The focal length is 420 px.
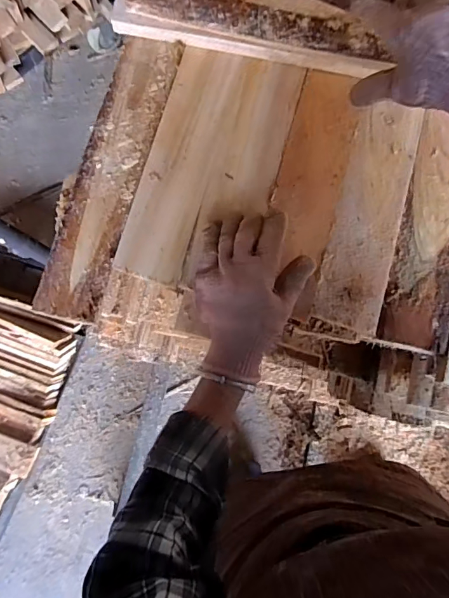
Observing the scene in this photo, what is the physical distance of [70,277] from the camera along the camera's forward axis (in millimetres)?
446

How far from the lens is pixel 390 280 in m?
0.454

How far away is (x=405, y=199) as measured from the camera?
469 millimetres

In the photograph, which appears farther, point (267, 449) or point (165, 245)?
point (267, 449)

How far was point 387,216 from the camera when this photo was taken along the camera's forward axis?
464mm

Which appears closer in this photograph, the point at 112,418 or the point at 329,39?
the point at 329,39

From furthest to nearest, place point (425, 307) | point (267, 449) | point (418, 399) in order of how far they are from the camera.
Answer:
point (267, 449)
point (418, 399)
point (425, 307)

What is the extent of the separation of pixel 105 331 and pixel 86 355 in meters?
0.644

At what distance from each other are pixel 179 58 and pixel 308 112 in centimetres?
16.7

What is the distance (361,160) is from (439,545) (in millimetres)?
373

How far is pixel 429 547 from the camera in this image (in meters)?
0.280

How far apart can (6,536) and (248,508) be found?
0.940 meters

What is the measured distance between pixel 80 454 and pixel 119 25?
1.096 meters

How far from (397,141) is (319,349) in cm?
30.0

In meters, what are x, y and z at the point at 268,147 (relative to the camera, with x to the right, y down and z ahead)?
(0.050, -0.173, 0.476)

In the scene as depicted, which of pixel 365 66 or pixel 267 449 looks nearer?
pixel 365 66

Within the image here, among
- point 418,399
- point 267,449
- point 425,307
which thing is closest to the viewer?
point 425,307

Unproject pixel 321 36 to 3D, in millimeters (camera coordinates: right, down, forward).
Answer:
(107, -290, 459)

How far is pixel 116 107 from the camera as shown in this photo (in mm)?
482

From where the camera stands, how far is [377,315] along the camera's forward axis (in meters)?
0.446

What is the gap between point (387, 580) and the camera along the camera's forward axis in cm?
25.3

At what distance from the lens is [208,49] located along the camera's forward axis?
0.492m

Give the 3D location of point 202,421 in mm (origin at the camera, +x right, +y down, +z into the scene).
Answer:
(-21, 112, 385)
